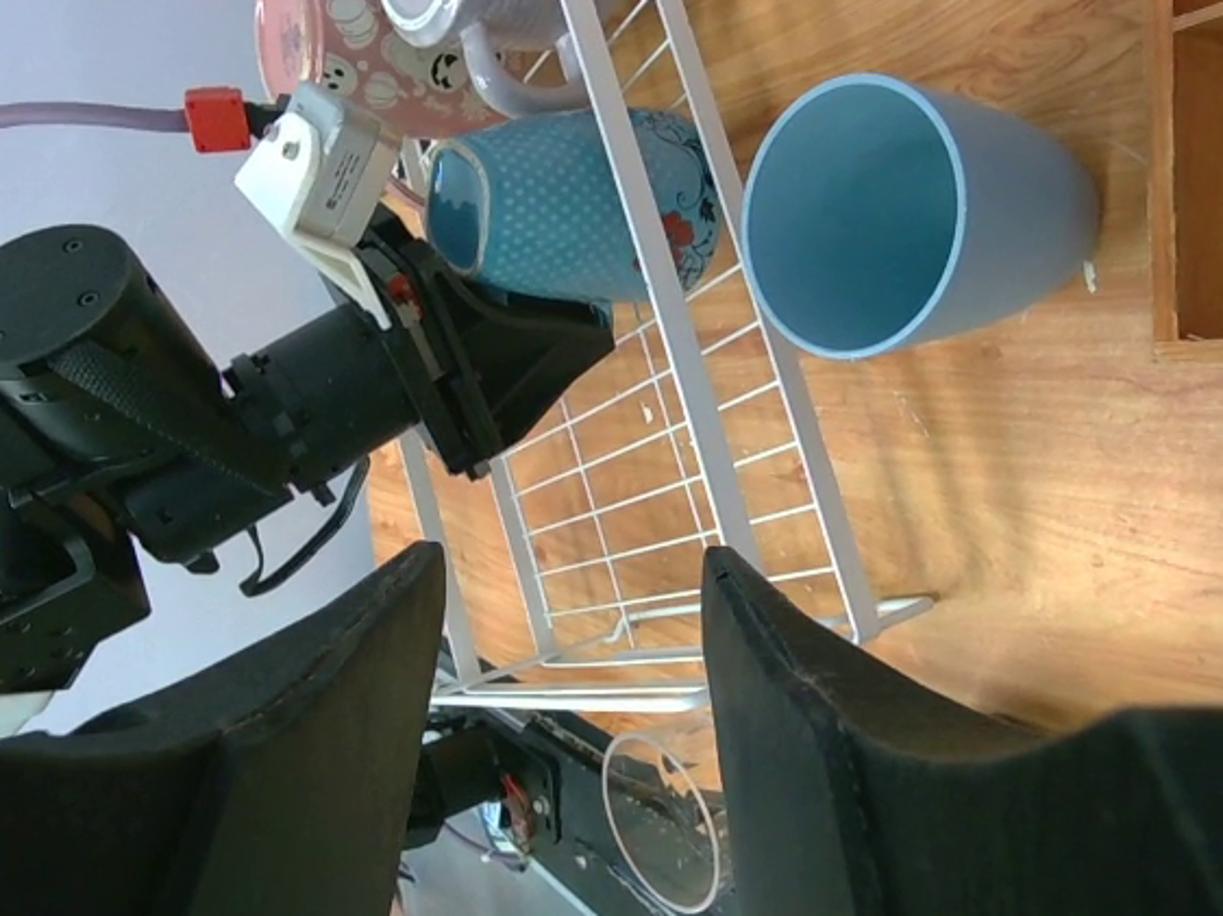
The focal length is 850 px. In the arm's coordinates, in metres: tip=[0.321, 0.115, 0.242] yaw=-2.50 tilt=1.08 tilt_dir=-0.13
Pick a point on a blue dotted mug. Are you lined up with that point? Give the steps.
Blue dotted mug: at (523, 209)
Spot straight below the gripper: (1132, 429)
Gap right in the image ≈ -0.157 m
Gap up in the image ≈ 0.074 m
Image right, in the arm's axes = (cos(yaw), sin(yaw)) = (cos(-2.50), sin(-2.50)) = (-0.801, -0.598)
Image up, in the arm's axes = (-sin(yaw), cos(yaw)) = (0.598, -0.801)
Move = gap right * image right + gap up * image up = -0.157 * (-0.801, -0.598) + 0.074 * (0.598, -0.801) = (0.170, 0.035) m
Target = tip + move = (0.321, 0.115) + (0.170, 0.035) = (0.491, 0.150) m
Distance to move = sqrt(0.170^2 + 0.035^2) = 0.174 m
Lined up (within 0.02 m)? 0.174 >= 0.02, so no
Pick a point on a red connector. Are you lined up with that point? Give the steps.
Red connector: at (214, 109)
Spot straight below the gripper: (1132, 429)
Gap right in the image ≈ -0.196 m
Gap up in the image ≈ 0.104 m
Image right, in the arm's axes = (cos(yaw), sin(yaw)) = (cos(-2.50), sin(-2.50)) = (-0.801, -0.598)
Image up, in the arm's axes = (-sin(yaw), cos(yaw)) = (0.598, -0.801)
Move = gap right * image right + gap up * image up = -0.196 * (-0.801, -0.598) + 0.104 * (0.598, -0.801) = (0.219, 0.034) m
Target = tip + move = (0.321, 0.115) + (0.219, 0.034) = (0.540, 0.149) m
Distance to move = sqrt(0.219^2 + 0.034^2) = 0.222 m
Lined up (within 0.02 m)? 0.222 >= 0.02, so no
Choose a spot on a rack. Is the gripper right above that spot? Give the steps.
Rack: at (616, 503)
Spot straight below the gripper: (1132, 429)
Gap right in the image ≈ -0.289 m
Gap up in the image ≈ -0.089 m
Image right, in the arm's axes = (cos(yaw), sin(yaw)) = (cos(-2.50), sin(-2.50)) = (-0.801, -0.598)
Image up, in the arm's axes = (-sin(yaw), cos(yaw)) = (0.598, -0.801)
Move = gap right * image right + gap up * image up = -0.289 * (-0.801, -0.598) + (-0.089) * (0.598, -0.801) = (0.178, 0.244) m
Target = tip + move = (0.321, 0.115) + (0.178, 0.244) = (0.499, 0.359) m
Distance to move = sqrt(0.178^2 + 0.244^2) = 0.302 m
Lined up (within 0.02 m)? 0.302 >= 0.02, so no
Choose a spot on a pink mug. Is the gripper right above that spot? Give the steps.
Pink mug: at (325, 33)
Spot straight below the gripper: (1132, 429)
Gap right in the image ≈ -0.300 m
Gap up in the image ≈ 0.162 m
Image right, in the arm's axes = (cos(yaw), sin(yaw)) = (cos(-2.50), sin(-2.50)) = (-0.801, -0.598)
Image up, in the arm's axes = (-sin(yaw), cos(yaw)) = (0.598, -0.801)
Move = gap right * image right + gap up * image up = -0.300 * (-0.801, -0.598) + 0.162 * (0.598, -0.801) = (0.337, 0.050) m
Target = tip + move = (0.321, 0.115) + (0.337, 0.050) = (0.658, 0.165) m
Distance to move = sqrt(0.337^2 + 0.050^2) = 0.341 m
Lined up (within 0.02 m)? 0.341 >= 0.02, so no
